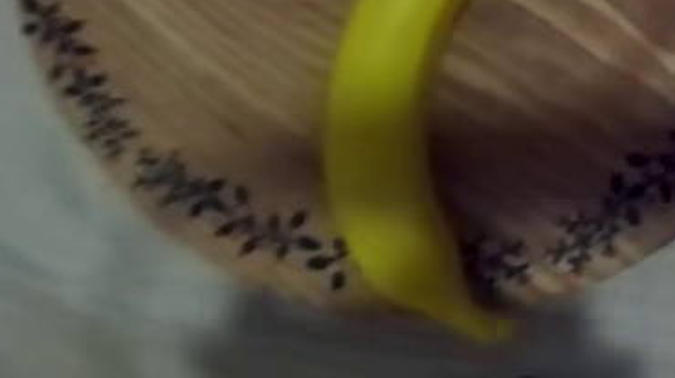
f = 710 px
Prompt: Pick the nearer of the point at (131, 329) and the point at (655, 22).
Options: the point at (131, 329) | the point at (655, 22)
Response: the point at (655, 22)

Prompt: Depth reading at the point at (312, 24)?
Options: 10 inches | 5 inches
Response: 10 inches

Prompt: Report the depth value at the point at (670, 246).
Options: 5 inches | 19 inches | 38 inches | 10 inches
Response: 10 inches

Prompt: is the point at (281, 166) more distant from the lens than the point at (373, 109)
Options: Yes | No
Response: Yes

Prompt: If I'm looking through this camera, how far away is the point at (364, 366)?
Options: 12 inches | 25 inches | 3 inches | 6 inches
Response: 12 inches

